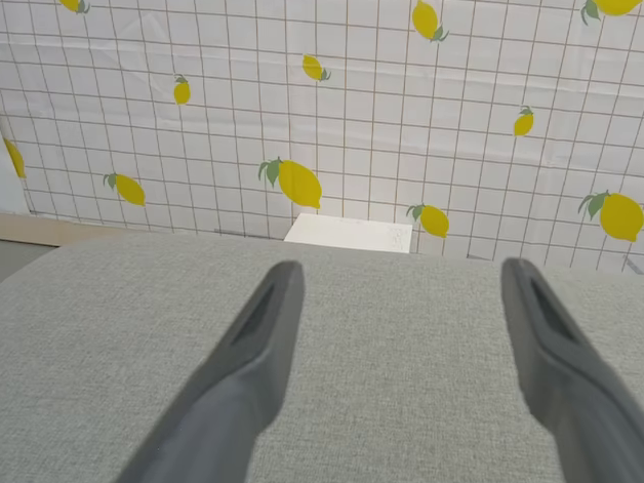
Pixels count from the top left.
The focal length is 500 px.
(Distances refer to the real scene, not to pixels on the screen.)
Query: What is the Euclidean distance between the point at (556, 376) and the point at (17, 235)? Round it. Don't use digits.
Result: One hundred thirty centimetres.
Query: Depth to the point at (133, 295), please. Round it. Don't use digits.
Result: Thirty-seven centimetres.
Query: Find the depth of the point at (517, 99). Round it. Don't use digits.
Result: Seventy-eight centimetres.
